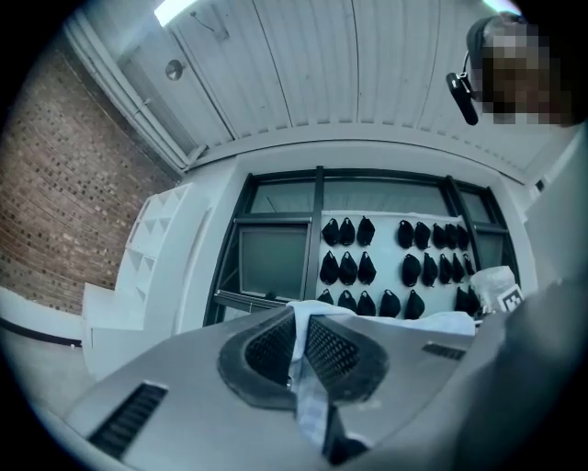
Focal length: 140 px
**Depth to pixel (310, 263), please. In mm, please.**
~1068 mm

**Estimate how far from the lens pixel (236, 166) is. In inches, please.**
~57.2 in

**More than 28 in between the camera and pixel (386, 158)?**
yes

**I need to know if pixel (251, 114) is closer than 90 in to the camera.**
yes

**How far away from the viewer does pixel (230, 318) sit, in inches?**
~48.1 in

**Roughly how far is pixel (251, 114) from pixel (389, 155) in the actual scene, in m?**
~1.590 m

